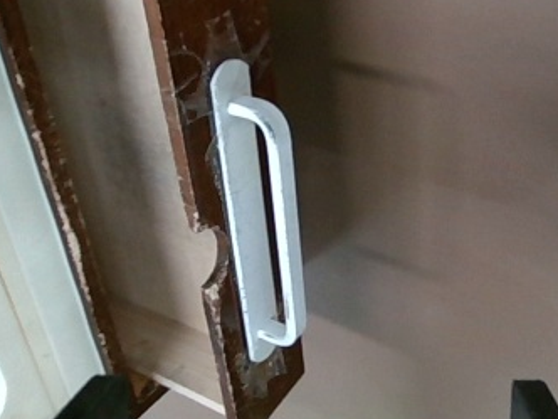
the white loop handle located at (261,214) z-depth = 0.405 metres
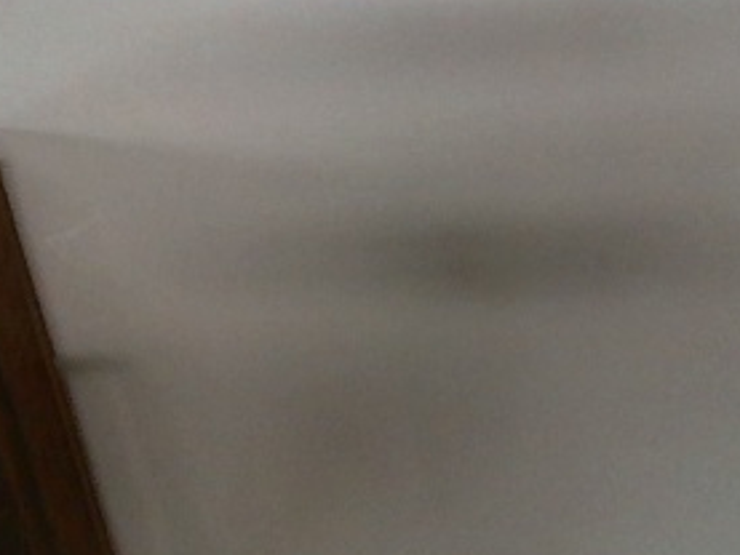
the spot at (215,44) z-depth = 0.451 metres
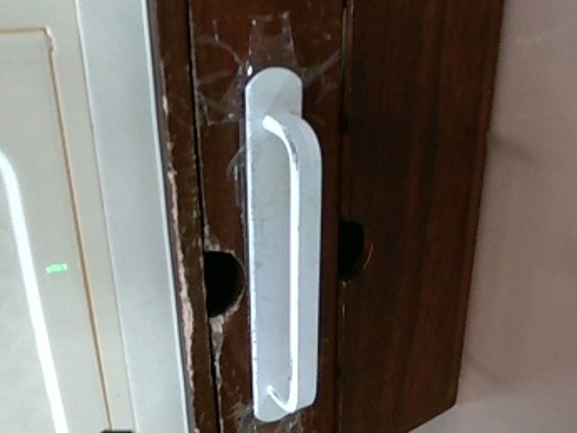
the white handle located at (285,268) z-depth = 0.343 metres
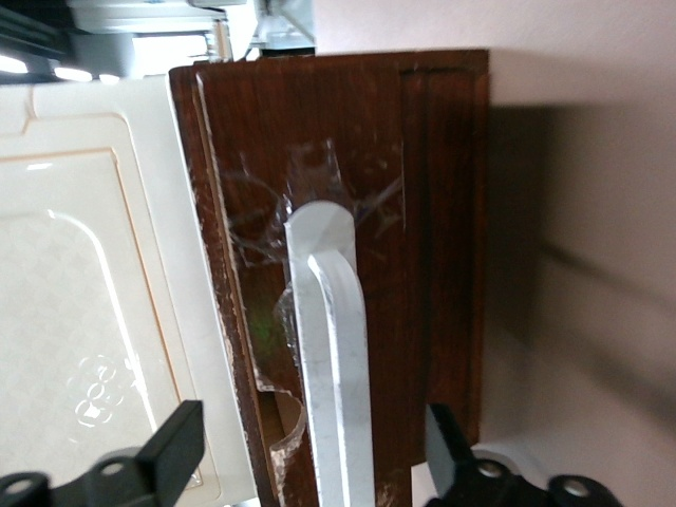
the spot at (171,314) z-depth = 0.283 metres
